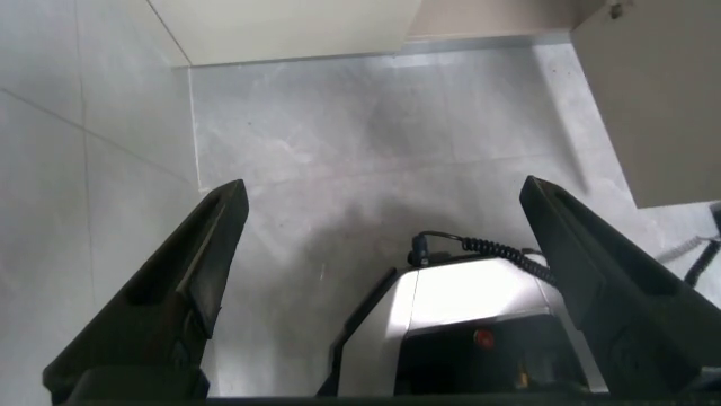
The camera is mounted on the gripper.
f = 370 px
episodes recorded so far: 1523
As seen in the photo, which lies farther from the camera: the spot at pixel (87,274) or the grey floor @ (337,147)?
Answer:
The grey floor @ (337,147).
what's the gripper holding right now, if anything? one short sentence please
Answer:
it isn't holding anything, there's just open space between the jaws.
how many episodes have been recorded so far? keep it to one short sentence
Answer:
1523 episodes have been recorded so far.
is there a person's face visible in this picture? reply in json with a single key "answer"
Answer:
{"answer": "no"}
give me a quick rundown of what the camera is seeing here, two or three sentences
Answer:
the camera looks down at a grey tiled surface with pale panels along the top and right. two black gripper jaws come in from the lower left and right. near the bottom there's a silver and black device with a coiled black cable plugged into it.
